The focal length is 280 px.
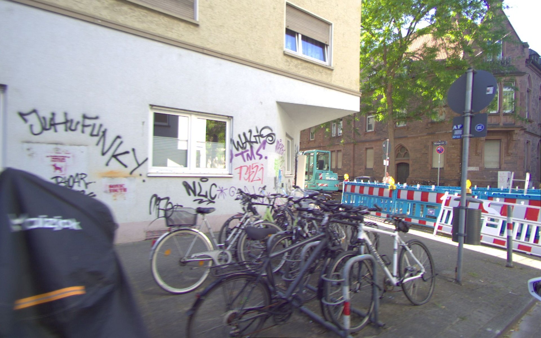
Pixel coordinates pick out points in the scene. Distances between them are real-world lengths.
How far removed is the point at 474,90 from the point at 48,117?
6.52m

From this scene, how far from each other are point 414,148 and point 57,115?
24323 millimetres

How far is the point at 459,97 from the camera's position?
4.00 metres

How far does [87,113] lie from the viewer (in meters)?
4.86

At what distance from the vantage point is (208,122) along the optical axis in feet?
34.1

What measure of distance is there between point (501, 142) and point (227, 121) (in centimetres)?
2151

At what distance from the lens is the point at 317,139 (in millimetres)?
34483

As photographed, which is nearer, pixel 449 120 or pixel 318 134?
pixel 449 120

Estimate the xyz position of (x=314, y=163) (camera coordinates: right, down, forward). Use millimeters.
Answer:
(2087, -376, 14013)

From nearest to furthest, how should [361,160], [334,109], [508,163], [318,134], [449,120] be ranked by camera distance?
1. [449,120]
2. [334,109]
3. [508,163]
4. [361,160]
5. [318,134]

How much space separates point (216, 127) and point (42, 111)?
284 inches

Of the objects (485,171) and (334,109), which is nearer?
(334,109)

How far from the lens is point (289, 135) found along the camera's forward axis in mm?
10468

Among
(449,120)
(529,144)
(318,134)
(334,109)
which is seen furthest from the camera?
(318,134)

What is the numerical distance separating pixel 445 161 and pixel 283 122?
1800 cm

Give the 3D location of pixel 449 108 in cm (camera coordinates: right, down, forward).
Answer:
(257, -88, 402)

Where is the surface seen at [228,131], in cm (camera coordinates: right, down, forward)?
(-103, -90, 658)

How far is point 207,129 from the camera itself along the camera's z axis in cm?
1206

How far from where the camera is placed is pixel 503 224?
15.1 ft

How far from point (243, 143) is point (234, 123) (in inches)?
19.7

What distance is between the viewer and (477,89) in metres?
3.76

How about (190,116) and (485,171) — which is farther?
(485,171)

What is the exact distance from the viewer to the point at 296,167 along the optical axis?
35.8ft
